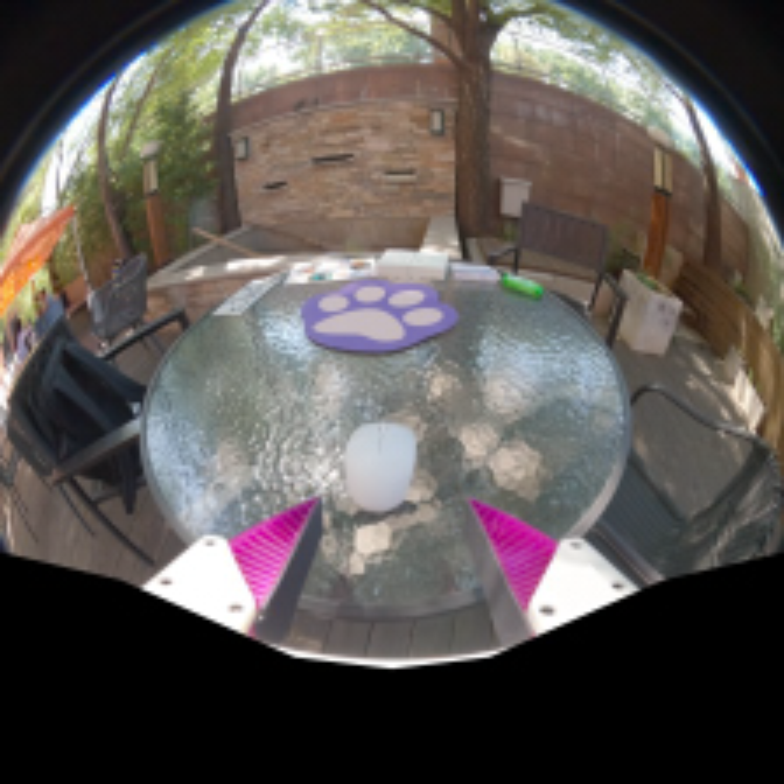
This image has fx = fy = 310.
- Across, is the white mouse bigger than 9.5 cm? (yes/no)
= no
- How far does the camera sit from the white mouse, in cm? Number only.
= 24.9
